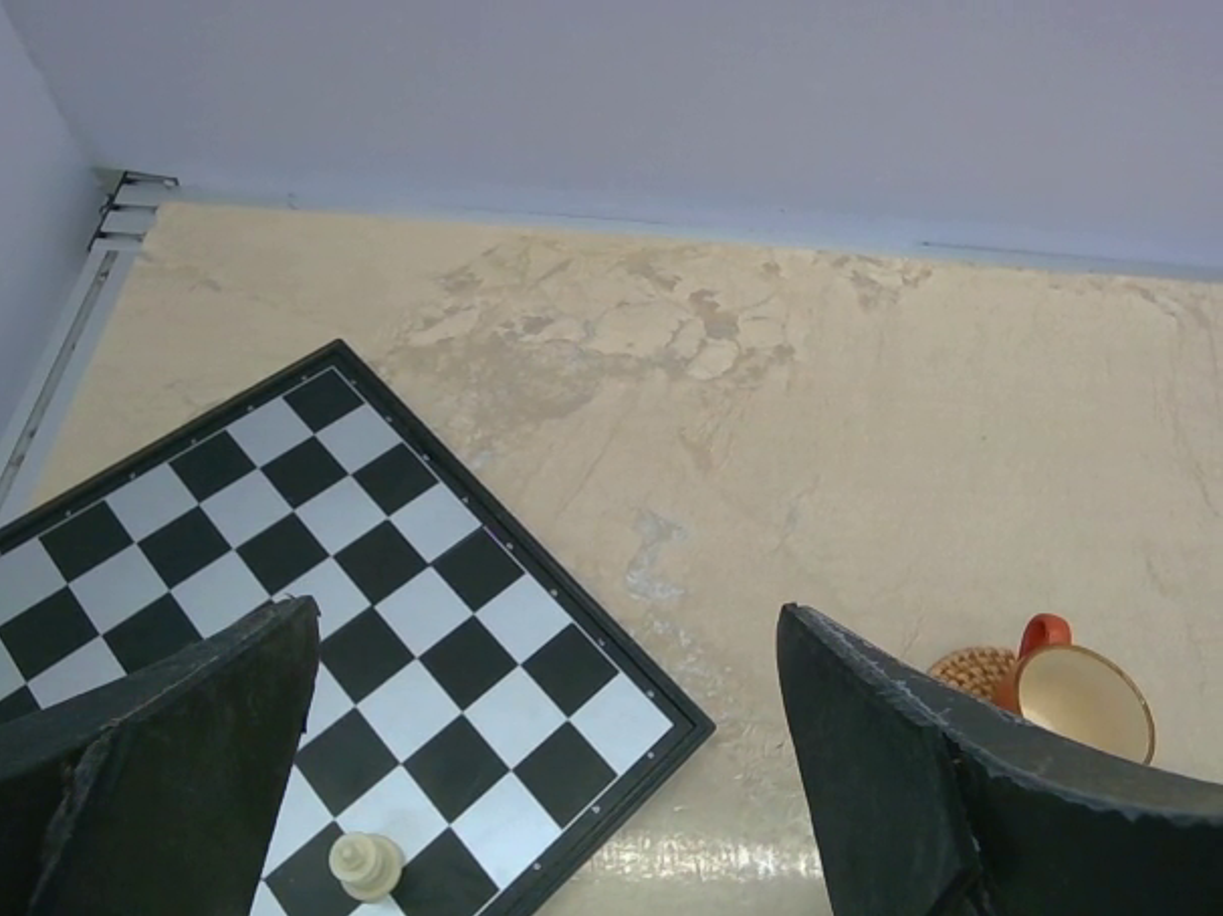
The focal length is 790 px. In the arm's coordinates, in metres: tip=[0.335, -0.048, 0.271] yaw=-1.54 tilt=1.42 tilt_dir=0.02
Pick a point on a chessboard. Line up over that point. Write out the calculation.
Chessboard: at (338, 586)
Spot straight below the gripper: (530, 837)
Gap right in the image ≈ -0.100 m
Gap up in the image ≈ 0.116 m
Image right, in the arm's axes = (cos(yaw), sin(yaw)) = (cos(-1.54), sin(-1.54)) = (0.031, -1.000)
Image up, in the arm's axes = (-sin(yaw), cos(yaw)) = (1.000, 0.031)
Move = gap right * image right + gap up * image up = -0.100 * (0.031, -1.000) + 0.116 * (1.000, 0.031) = (0.113, 0.104) m
Target = tip + move = (0.335, -0.048) + (0.113, 0.104) = (0.448, 0.056) m
Distance to move = sqrt(0.113^2 + 0.104^2) = 0.154 m
Lined up already (within 0.02 m)? 0.154 >= 0.02, so no
